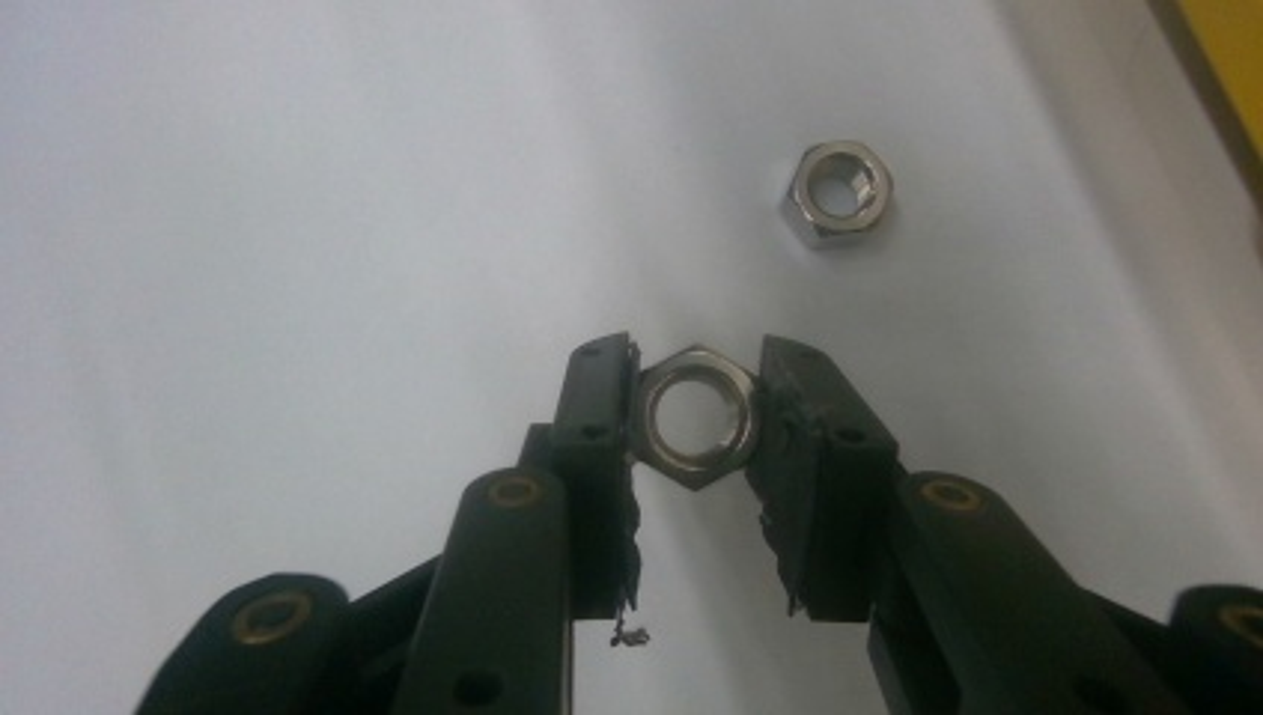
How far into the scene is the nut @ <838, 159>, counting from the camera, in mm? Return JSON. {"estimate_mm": 143}
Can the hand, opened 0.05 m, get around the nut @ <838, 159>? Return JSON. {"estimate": true}
